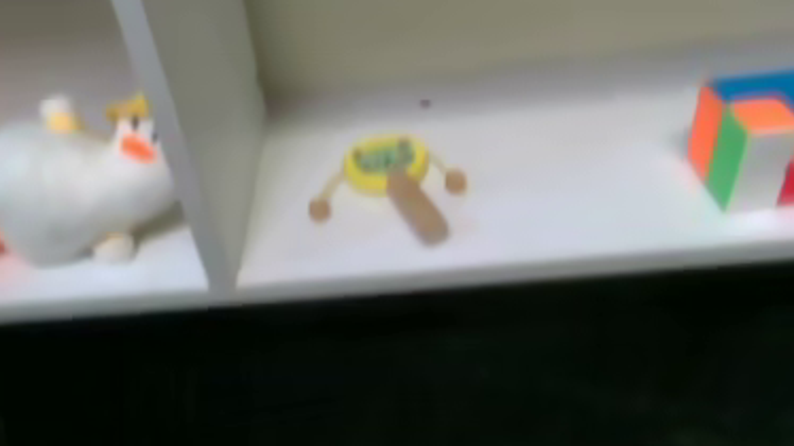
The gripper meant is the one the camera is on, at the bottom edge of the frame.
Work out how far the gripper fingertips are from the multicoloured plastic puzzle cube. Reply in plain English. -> About 31.6 centimeters straight-line.
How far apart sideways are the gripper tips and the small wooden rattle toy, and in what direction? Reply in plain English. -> 2.3 centimeters to the right.
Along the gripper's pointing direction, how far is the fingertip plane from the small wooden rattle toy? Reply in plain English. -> 30.8 centimeters more.
